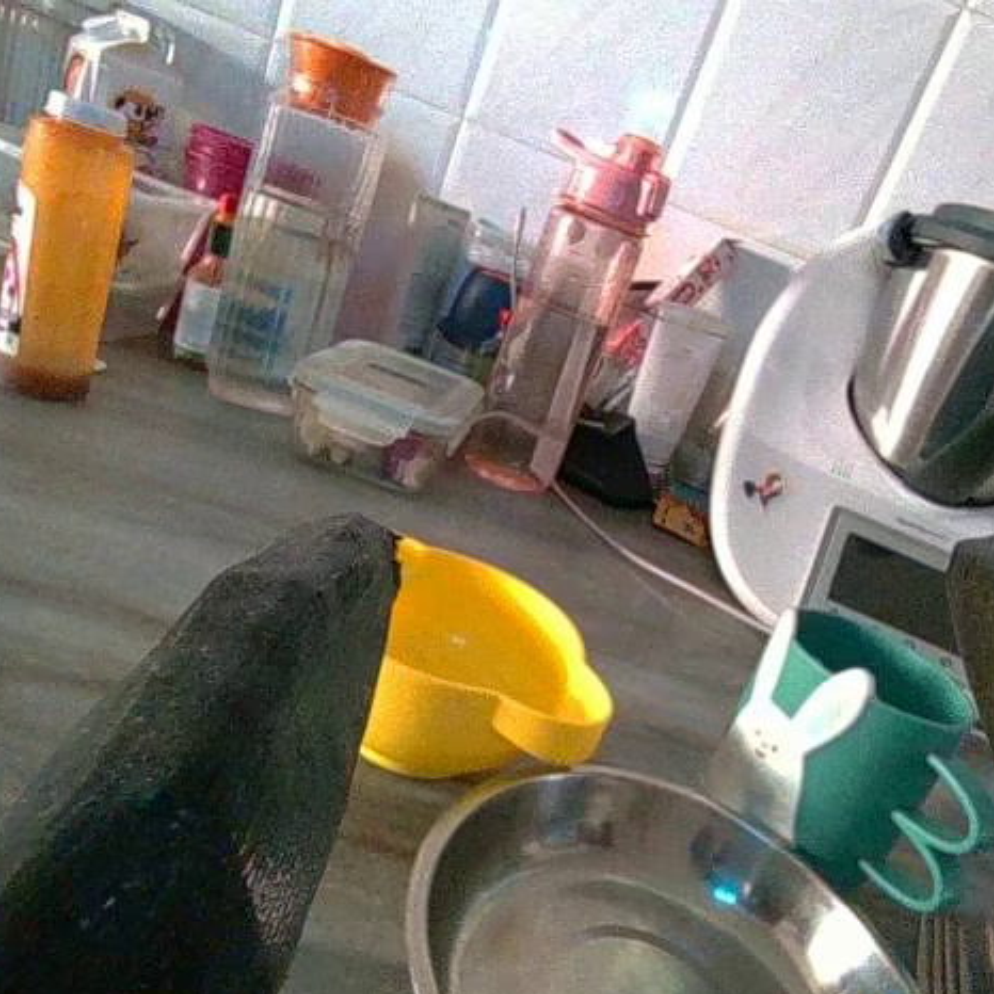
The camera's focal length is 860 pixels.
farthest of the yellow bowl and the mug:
The yellow bowl
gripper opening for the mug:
95mm
